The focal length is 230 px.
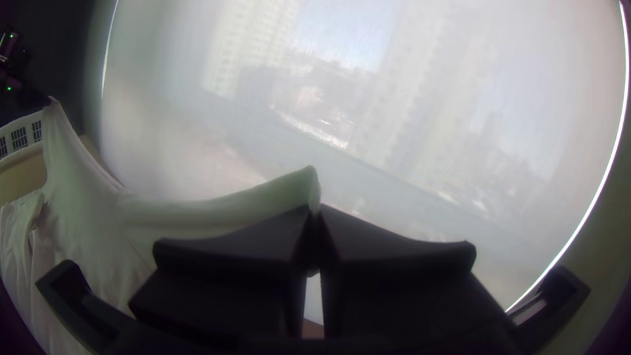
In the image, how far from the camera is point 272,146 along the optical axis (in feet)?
1.649

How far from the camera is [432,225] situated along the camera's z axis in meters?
0.428

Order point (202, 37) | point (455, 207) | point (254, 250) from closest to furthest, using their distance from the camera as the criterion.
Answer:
1. point (254, 250)
2. point (455, 207)
3. point (202, 37)

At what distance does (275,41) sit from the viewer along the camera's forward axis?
1.392 feet

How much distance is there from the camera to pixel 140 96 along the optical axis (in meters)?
0.599

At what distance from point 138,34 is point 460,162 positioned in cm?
102.6

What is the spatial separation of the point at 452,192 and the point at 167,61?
2.658 ft

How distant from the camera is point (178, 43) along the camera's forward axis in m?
0.497

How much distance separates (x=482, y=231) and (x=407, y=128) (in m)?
0.305

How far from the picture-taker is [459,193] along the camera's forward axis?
0.390m

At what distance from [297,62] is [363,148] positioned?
0.215 m

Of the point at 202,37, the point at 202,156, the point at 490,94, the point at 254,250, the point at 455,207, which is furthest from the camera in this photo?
the point at 202,156

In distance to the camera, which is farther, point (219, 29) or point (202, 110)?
point (202, 110)

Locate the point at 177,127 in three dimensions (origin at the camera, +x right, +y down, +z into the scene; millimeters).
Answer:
(-411, -68, 580)

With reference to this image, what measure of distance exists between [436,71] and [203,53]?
53.1 cm

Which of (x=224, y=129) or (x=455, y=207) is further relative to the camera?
(x=224, y=129)

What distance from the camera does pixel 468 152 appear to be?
1.197ft

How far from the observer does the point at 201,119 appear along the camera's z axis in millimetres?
543

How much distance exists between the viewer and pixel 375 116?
0.411 m

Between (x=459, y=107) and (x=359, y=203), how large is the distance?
28.5cm

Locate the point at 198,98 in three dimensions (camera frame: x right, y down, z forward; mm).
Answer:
(-309, -138, 528)

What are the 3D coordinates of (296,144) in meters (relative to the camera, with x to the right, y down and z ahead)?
(-0.041, -0.014, 0.482)

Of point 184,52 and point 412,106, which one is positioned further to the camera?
point 184,52
